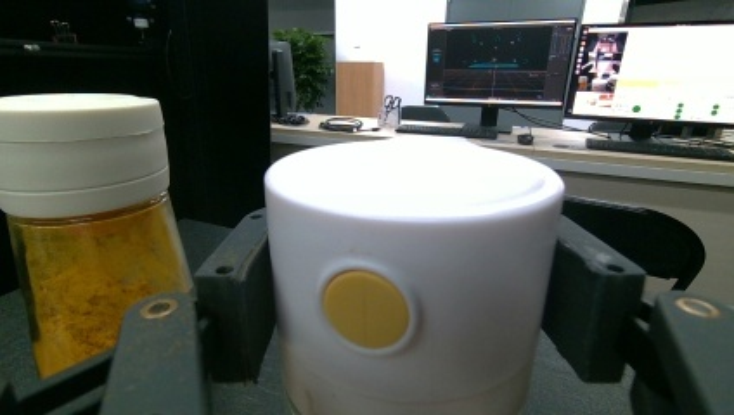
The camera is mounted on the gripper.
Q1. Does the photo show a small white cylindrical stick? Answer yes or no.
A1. no

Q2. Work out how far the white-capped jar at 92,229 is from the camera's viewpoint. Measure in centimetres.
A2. 14.9 centimeters

